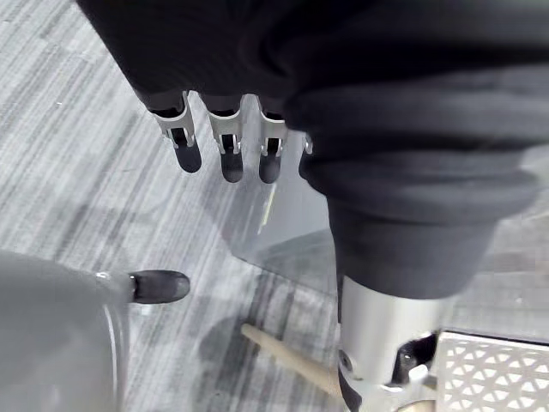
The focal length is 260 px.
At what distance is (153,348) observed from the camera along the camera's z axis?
50.7 cm

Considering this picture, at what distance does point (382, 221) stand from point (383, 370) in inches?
2.14

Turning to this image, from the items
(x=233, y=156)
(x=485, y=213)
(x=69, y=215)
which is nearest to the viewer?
(x=485, y=213)

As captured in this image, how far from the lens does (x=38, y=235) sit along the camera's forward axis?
48.4 centimetres

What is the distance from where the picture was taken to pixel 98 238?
0.513 m

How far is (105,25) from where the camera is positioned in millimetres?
64

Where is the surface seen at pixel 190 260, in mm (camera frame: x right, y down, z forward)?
(-194, 101, 558)

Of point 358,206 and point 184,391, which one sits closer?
point 358,206

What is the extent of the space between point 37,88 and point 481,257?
2.536 ft

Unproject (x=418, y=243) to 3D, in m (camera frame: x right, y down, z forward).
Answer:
(0.033, 0.007, 0.063)

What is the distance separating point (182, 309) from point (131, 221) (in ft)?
0.681

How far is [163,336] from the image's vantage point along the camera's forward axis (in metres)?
0.516

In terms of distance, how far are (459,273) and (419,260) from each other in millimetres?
13

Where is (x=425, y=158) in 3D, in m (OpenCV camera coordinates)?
(0.030, -0.011, 0.054)

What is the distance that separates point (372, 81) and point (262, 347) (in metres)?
0.608

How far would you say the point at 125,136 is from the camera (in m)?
0.566

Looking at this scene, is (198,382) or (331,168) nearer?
(331,168)

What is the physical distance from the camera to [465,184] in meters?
0.055

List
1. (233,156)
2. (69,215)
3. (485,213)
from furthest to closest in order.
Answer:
(69,215), (233,156), (485,213)

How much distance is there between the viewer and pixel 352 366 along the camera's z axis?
0.091m

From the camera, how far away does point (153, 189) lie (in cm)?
56.2

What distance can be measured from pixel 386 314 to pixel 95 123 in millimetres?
676
